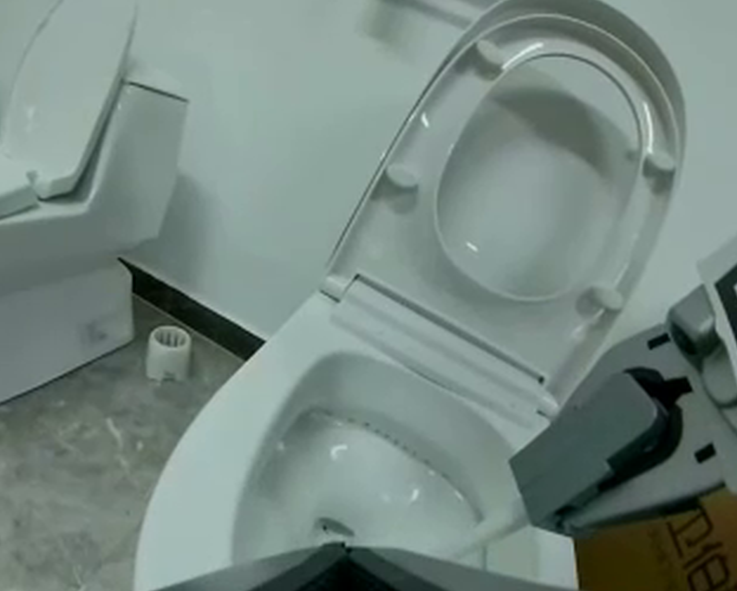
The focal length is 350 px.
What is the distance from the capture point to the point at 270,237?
0.854 m

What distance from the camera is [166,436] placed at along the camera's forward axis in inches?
24.83

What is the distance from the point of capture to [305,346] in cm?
36.9

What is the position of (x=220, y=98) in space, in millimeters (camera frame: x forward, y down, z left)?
(800, -492, 342)

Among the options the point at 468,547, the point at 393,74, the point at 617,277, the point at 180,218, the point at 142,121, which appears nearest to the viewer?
the point at 468,547

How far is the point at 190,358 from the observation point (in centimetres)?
80.2

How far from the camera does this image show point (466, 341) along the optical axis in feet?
1.596

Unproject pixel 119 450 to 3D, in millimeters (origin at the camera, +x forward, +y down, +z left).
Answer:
(548, 284, 483)

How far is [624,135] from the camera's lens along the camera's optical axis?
458mm

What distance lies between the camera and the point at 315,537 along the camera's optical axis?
1.472ft

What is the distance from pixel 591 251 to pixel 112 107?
77.6cm

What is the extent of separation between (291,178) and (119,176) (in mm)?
365

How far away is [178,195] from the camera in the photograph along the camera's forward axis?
35.02 inches

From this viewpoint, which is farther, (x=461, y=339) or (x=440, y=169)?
(x=461, y=339)

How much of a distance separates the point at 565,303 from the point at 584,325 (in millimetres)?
42

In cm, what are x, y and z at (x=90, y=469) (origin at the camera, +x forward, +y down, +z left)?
(48.6, 29.9, 50.8)

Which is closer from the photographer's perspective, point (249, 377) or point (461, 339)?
point (249, 377)

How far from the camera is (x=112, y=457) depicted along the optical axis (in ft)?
1.734

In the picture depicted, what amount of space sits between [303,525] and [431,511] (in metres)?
0.180

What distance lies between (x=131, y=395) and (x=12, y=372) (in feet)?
0.852

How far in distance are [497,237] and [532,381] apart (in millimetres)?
205

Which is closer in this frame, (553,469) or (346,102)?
(553,469)

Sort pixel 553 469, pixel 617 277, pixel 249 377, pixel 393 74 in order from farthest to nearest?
1. pixel 393 74
2. pixel 617 277
3. pixel 249 377
4. pixel 553 469
